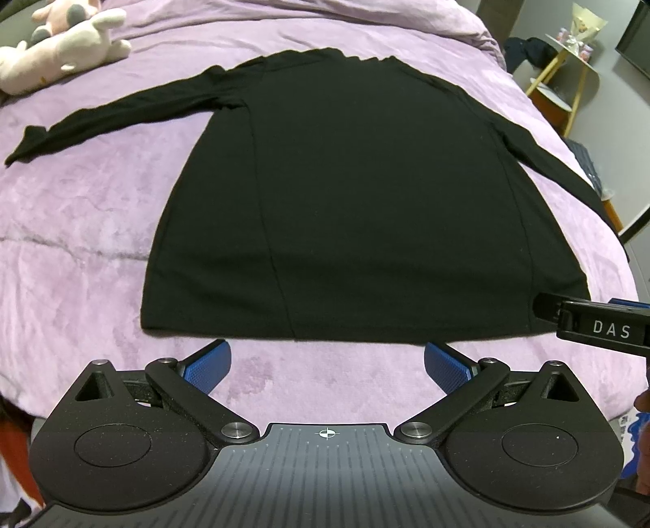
> How far back from the lens is the purple bed cover at column 81, row 252 in mm?
229 millimeters
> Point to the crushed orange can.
I can't find the crushed orange can in this picture.
> Point column 371, row 288 from point column 340, row 222, distance in mm?
63 millimeters
> does the camera sit more than 600 millimeters from point column 430, row 115
True or false?
False
